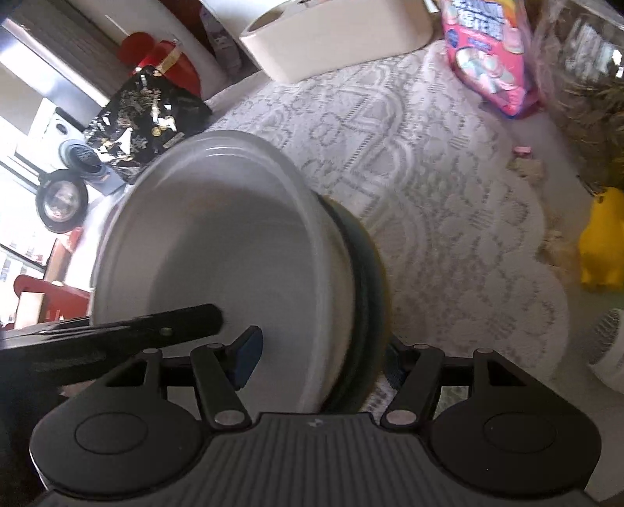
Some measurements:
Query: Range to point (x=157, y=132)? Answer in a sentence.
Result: Relative to the camera, point (x=157, y=132) sits at a depth of 0.404 meters.
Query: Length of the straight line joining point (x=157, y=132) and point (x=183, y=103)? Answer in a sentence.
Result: Point (x=157, y=132) and point (x=183, y=103) sit about 0.072 meters from each other.
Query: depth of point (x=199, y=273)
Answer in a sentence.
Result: Point (x=199, y=273) lies at roughly 0.149 meters from the camera.
